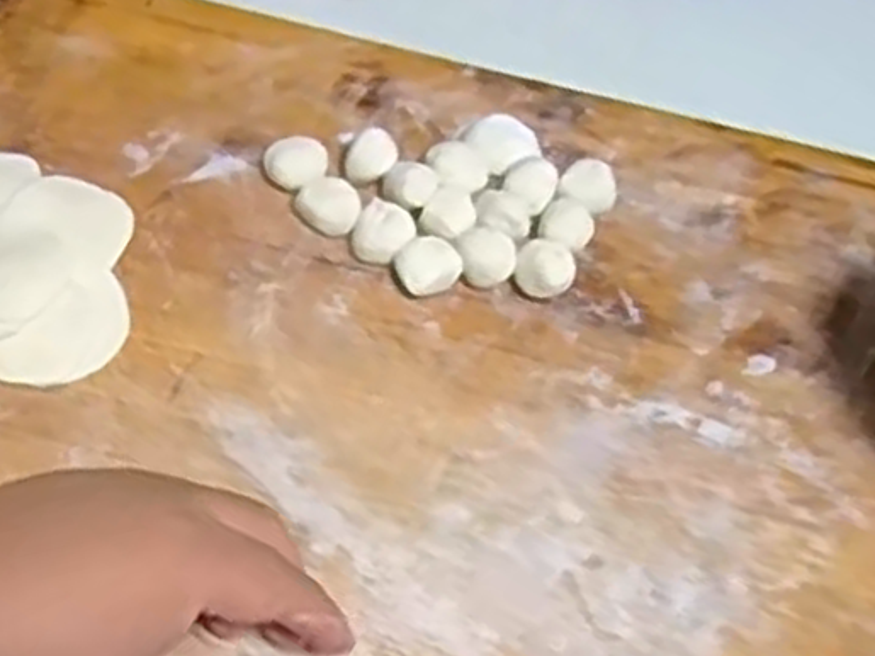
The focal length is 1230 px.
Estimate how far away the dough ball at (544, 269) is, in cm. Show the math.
Edge pixels: (513, 271), (576, 271)
Actual span ≈ 2.3 cm
Span in pixels = 576 − 513 = 63 px
Distance = focal length × actual span ÷ span in pixels = 1230 × 2.3 ÷ 63 = 44.9 cm
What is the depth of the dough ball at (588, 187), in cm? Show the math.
Edge pixels: (596, 158), (596, 216)
Actual span ≈ 2.2 cm
Span in pixels = 216 − 158 = 58 px
Distance = focal length × actual span ÷ span in pixels = 1230 × 2.2 ÷ 58 = 46.7 cm
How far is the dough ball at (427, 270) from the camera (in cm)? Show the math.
Edge pixels: (391, 265), (463, 265)
Actual span ≈ 2.6 cm
Span in pixels = 463 − 391 = 72 px
Distance = focal length × actual span ÷ span in pixels = 1230 × 2.6 ÷ 72 = 44.4 cm
